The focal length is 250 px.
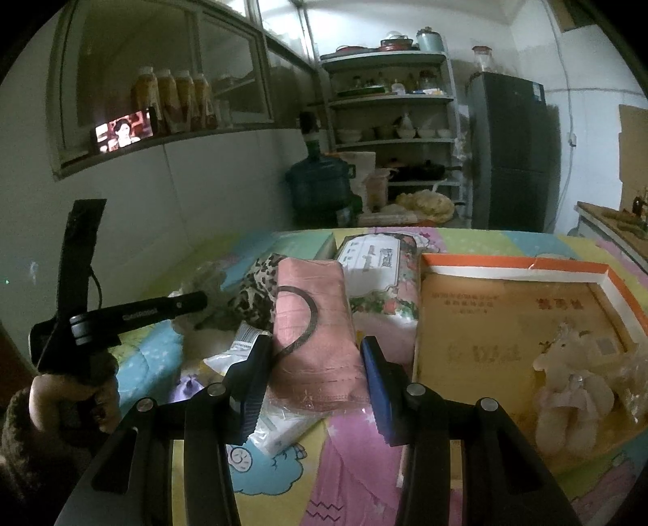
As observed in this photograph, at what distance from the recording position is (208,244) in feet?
1.750

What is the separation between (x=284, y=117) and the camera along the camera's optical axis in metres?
1.173

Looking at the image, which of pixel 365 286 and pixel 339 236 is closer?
pixel 365 286

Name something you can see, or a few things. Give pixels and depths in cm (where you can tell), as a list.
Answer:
- pale plush toy [567, 384]
- pink mask pack [316, 324]: 12.0 cm
- floral tissue pack [381, 275]: 19.2 cm
- orange-rimmed box [527, 267]: 21.4 cm

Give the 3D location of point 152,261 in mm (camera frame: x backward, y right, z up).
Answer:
(-404, -320, 28)

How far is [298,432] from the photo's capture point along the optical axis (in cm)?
14.1

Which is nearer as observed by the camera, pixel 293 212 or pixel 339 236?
pixel 339 236

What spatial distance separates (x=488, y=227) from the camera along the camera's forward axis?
1.572 m

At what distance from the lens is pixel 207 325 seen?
0.687ft

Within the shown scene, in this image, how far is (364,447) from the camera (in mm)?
131

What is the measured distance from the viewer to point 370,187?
4.361ft

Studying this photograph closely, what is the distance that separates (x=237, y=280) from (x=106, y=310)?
24.2 centimetres

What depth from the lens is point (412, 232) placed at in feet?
1.295

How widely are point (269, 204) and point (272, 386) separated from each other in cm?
83.8

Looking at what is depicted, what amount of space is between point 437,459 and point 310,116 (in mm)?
1059

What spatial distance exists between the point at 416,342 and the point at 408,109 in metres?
2.136

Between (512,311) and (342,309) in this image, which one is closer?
(342,309)

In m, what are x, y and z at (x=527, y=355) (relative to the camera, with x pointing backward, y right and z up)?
(-0.148, 0.176, -0.066)
